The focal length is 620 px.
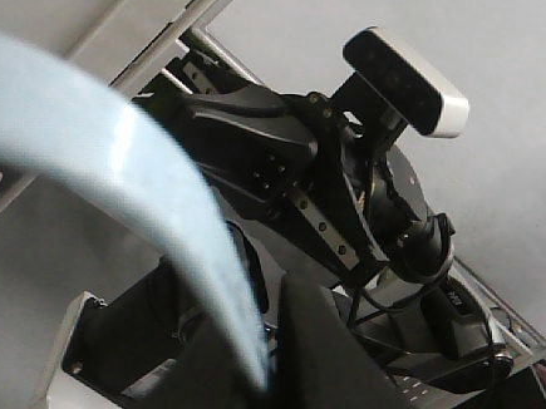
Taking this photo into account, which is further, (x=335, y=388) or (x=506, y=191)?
(x=506, y=191)

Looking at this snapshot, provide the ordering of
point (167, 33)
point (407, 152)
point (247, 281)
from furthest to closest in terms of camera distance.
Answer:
point (407, 152) > point (167, 33) > point (247, 281)

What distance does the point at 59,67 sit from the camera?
72 millimetres

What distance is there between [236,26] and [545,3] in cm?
54.2

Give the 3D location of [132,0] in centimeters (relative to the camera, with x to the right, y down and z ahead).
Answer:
(-31.9, -46.3, 137.8)

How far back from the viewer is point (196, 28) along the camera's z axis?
3.528 feet

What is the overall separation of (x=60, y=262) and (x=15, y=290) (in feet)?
0.60

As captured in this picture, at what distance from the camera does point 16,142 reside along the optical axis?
64 millimetres

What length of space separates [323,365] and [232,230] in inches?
12.85

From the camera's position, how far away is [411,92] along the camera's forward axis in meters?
0.32

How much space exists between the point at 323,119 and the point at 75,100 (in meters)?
0.27

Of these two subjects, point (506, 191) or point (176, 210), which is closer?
point (176, 210)

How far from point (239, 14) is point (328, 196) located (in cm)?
81.7

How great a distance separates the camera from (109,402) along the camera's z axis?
0.50 meters

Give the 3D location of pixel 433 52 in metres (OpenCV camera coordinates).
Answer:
(0.293, -0.279, 1.116)

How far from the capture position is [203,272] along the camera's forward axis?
8.4 centimetres

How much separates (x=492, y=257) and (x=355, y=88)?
1.16 metres

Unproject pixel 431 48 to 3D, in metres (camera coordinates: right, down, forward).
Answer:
(0.288, -0.284, 1.111)

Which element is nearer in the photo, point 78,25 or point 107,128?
point 107,128

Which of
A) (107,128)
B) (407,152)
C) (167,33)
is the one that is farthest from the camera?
(407,152)

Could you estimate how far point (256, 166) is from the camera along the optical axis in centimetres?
31.3

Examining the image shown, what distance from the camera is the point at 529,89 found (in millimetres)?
1163

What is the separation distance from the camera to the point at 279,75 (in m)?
1.14
